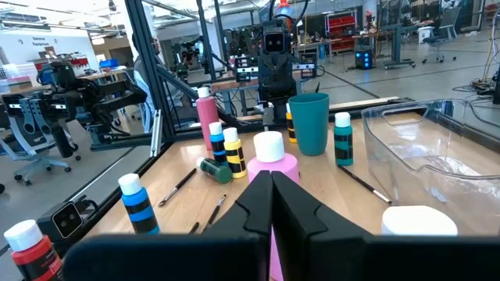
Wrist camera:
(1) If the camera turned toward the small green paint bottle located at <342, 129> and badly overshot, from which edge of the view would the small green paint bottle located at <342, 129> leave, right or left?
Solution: left
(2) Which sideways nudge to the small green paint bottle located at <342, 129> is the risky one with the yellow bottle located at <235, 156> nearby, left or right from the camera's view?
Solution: left
